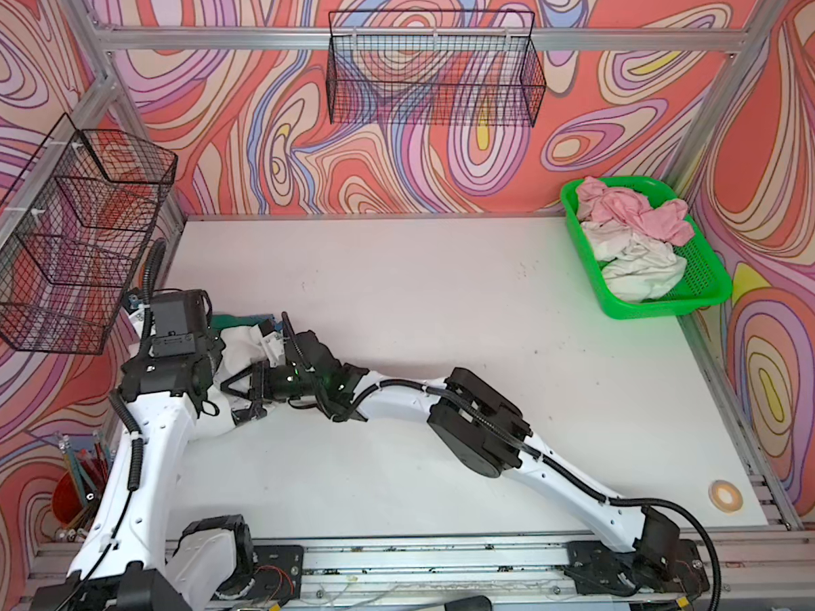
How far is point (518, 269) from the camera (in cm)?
114.4
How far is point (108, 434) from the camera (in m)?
0.93
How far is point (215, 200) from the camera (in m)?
1.24
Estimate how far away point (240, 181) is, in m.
1.21
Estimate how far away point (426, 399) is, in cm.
68.2
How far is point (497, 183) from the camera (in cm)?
122.4
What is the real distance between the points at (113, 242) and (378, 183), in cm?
58.6
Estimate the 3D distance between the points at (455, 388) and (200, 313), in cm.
35.5
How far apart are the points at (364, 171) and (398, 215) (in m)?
0.15
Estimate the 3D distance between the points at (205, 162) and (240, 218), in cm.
17.7
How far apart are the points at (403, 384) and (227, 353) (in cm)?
36.0
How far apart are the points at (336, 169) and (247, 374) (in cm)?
52.8
